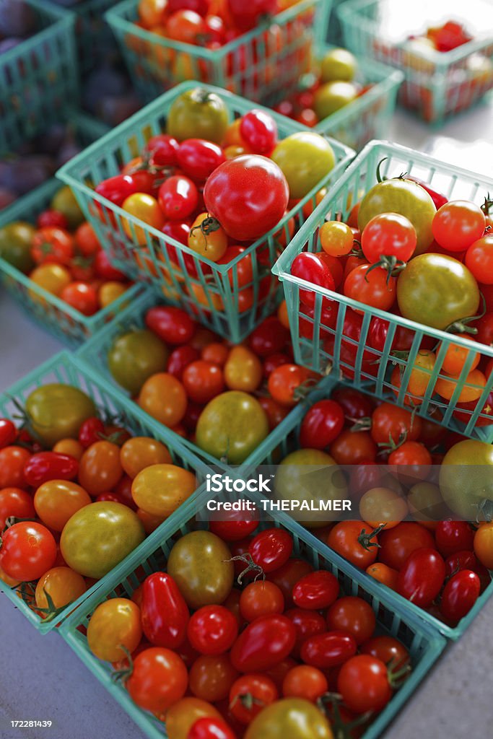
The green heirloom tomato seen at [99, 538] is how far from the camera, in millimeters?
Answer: 488 mm
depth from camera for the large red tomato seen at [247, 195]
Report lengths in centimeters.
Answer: 48.8 cm
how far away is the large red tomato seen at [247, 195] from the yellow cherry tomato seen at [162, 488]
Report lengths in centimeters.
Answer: 15.4 cm
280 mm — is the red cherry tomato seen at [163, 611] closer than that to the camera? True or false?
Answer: false
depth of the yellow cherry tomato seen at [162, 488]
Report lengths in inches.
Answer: 19.8 in
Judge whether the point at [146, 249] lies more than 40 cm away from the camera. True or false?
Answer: true
